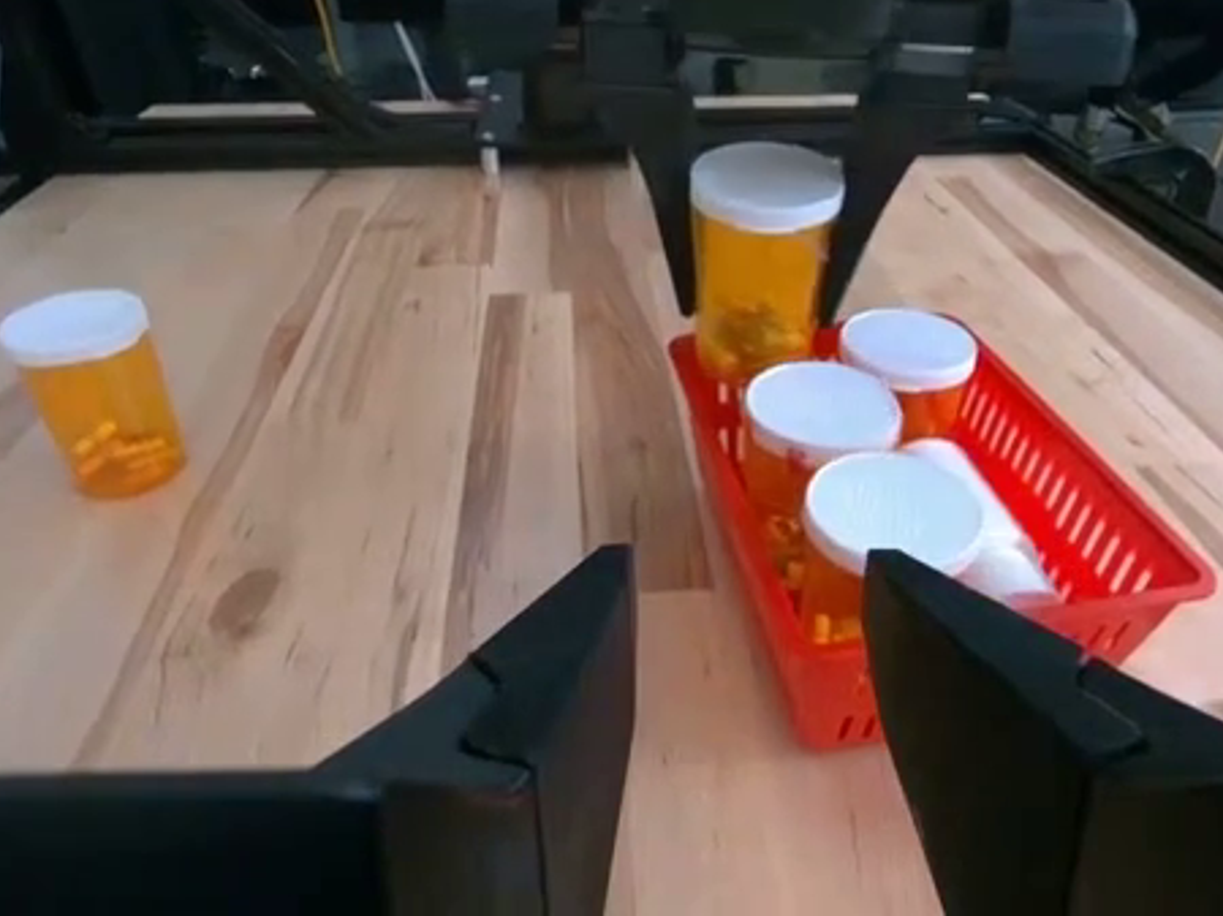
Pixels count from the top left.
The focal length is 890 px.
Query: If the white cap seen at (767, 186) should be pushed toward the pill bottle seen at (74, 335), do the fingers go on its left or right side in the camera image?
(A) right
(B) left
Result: (A) right
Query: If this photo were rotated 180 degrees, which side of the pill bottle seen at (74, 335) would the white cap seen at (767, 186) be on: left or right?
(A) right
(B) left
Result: (B) left
